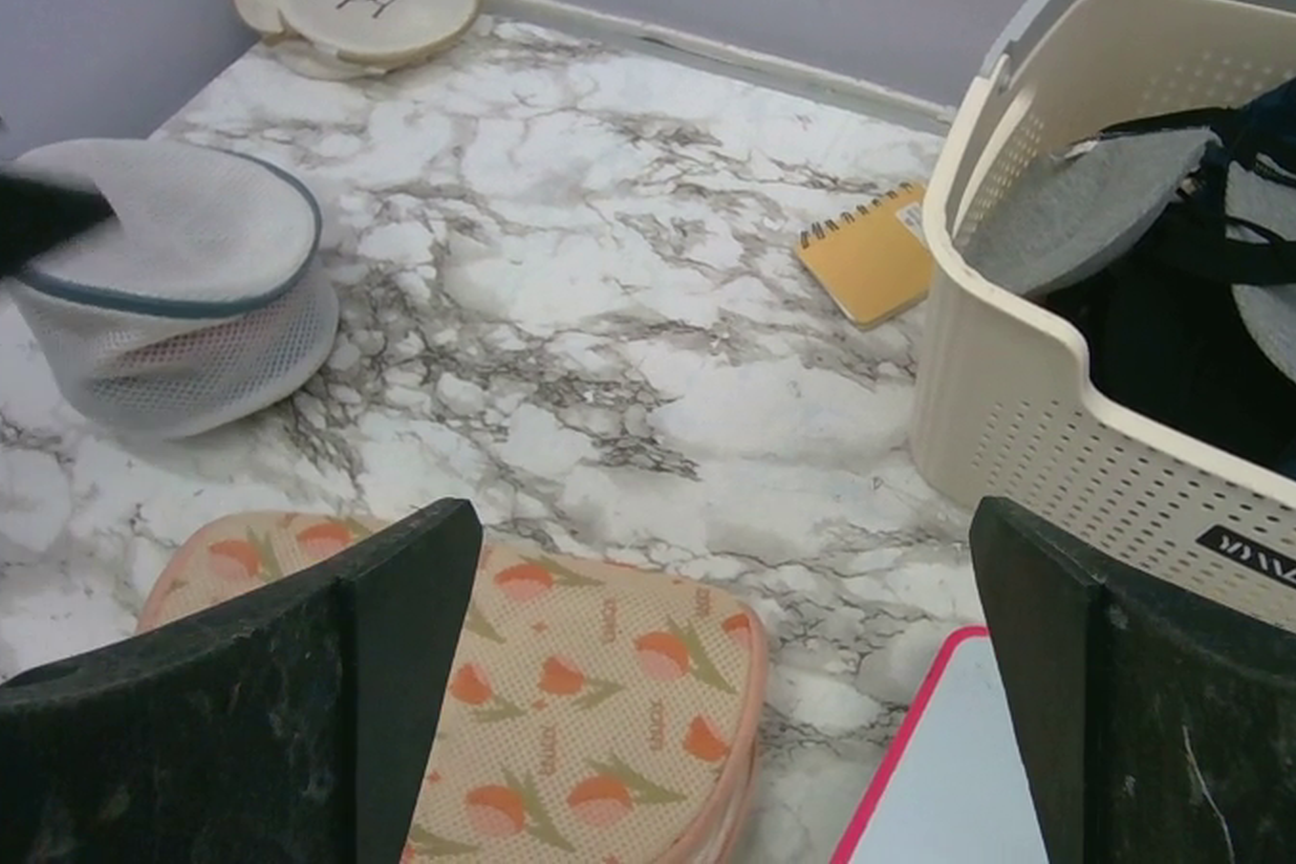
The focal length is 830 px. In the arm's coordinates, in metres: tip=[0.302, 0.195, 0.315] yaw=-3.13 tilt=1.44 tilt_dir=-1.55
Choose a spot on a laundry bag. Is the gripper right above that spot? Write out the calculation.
Laundry bag: pixel (180, 308)
Spot straight below the gripper: (772, 779)
Offset right in the picture ≈ -0.300 m
Offset up in the picture ≈ 0.211 m
Picture right, in the arm's axes = (cos(yaw), sin(yaw)) = (cos(-3.13), sin(-3.13)) = (-1.000, -0.012)
Picture up, in the arm's axes = (-sin(yaw), cos(yaw)) = (0.012, -1.000)
Move = offset right * picture right + offset up * picture up = -0.300 * (-1.000, -0.012) + 0.211 * (0.012, -1.000) = (0.303, -0.207) m
Goal = tip + move = (0.302, 0.195) + (0.303, -0.207) = (0.605, -0.012) m
Length of the move = sqrt(0.303^2 + (-0.207)^2) = 0.367 m
Lined up (within 0.02 m)? 0.367 >= 0.02, so no
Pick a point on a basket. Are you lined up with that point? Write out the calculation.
Basket: pixel (1136, 46)
Spot straight below the gripper: (772, 779)
Offset right in the picture ≈ 0.205 m
Offset up in the picture ≈ 0.332 m
Picture right, in the arm's axes = (cos(yaw), sin(yaw)) = (cos(-3.13), sin(-3.13)) = (-1.000, -0.012)
Picture up, in the arm's axes = (-sin(yaw), cos(yaw)) = (0.012, -1.000)
Move = offset right * picture right + offset up * picture up = 0.205 * (-1.000, -0.012) + 0.332 * (0.012, -1.000) = (-0.201, -0.334) m
Goal = tip + move = (0.302, 0.195) + (-0.201, -0.334) = (0.101, -0.139) m
Length of the move = sqrt((-0.201)^2 + (-0.334)^2) = 0.390 m
Lined up (within 0.02 m)? 0.390 >= 0.02, so no
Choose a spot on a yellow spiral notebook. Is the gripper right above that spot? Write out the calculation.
Yellow spiral notebook: pixel (861, 251)
Spot straight below the gripper: (772, 779)
Offset right in the picture ≈ 0.066 m
Offset up in the picture ≈ 0.322 m
Picture right, in the arm's axes = (cos(yaw), sin(yaw)) = (cos(-3.13), sin(-3.13)) = (-1.000, -0.012)
Picture up, in the arm's axes = (-sin(yaw), cos(yaw)) = (0.012, -1.000)
Move = offset right * picture right + offset up * picture up = 0.066 * (-1.000, -0.012) + 0.322 * (0.012, -1.000) = (-0.062, -0.323) m
Goal = tip + move = (0.302, 0.195) + (-0.062, -0.323) = (0.240, -0.128) m
Length of the move = sqrt((-0.062)^2 + (-0.323)^2) = 0.329 m
Lined up (within 0.02 m)? 0.329 >= 0.02, so no
